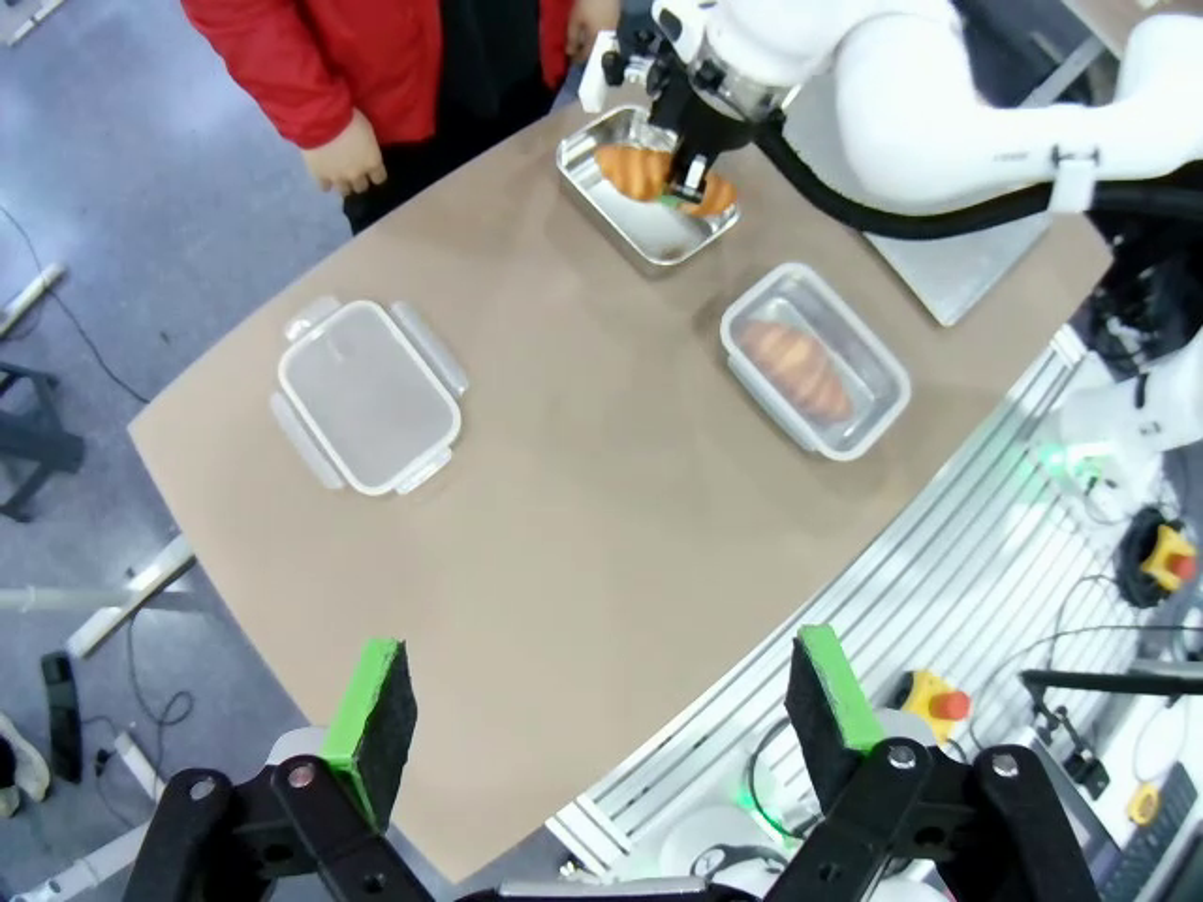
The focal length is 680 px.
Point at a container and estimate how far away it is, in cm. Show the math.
Location: (792, 299)
Edges: (746, 293), (879, 437)
Span in pixels = √((879 - 746)² + (437 - 293)²) = 196 px
True span ≈ 19.5 cm
Distance = focal length × true span / span in pixels = 680 × 19.5 / 196 = 67.7 cm
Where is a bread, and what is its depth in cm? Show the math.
Location: (799, 367)
Edges: (758, 321), (845, 418)
Span in pixels = √((845 - 758)² + (418 - 321)²) = 130 px
True span ≈ 13.5 cm
Distance = focal length × true span / span in pixels = 680 × 13.5 / 130 = 70.6 cm
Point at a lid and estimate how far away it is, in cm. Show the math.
Location: (358, 380)
Edges: (317, 438), (424, 359)
Span in pixels = √((424 - 317)² + (438 - 359)²) = 133 px
True span ≈ 13.3 cm
Distance = focal length × true span / span in pixels = 680 × 13.3 / 133 = 68.0 cm
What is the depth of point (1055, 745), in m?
0.77
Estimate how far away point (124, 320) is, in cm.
148.1
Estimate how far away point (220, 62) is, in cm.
164.6
